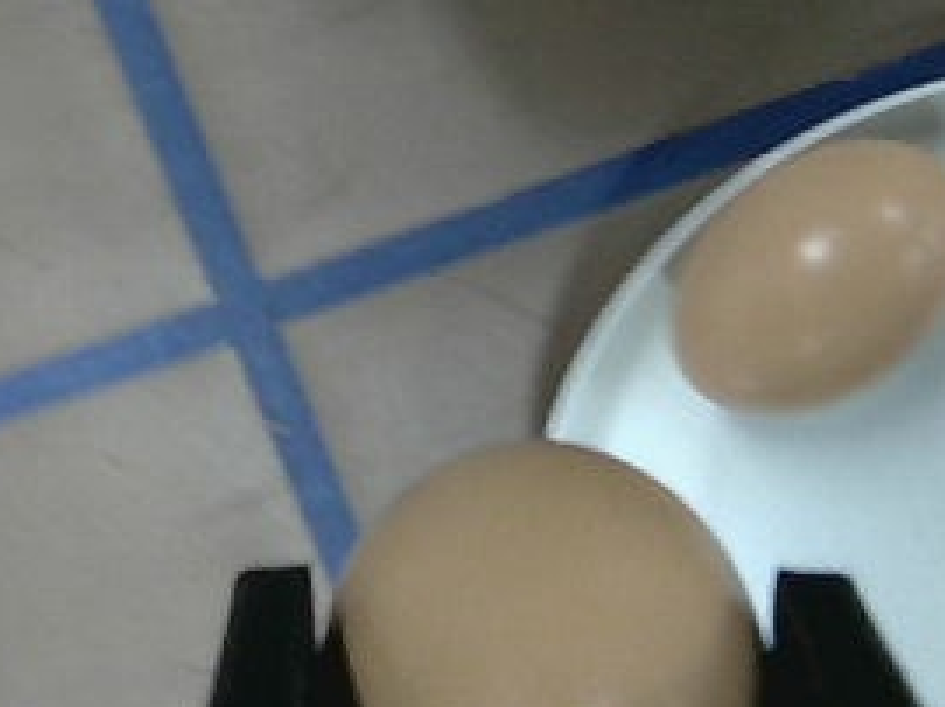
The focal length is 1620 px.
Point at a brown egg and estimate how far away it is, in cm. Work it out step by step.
Pixel: (540, 645)
Endpoints: (337, 703), (757, 703)
Apparent size = 757 - 337 = 420 px
Physical size ≈ 3.9 cm
Depth = focal length · physical size / apparent size = 1620 · 3.9 / 420 = 15.0 cm
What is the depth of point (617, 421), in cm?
31.3
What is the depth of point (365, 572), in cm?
15.8
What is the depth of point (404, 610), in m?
0.151
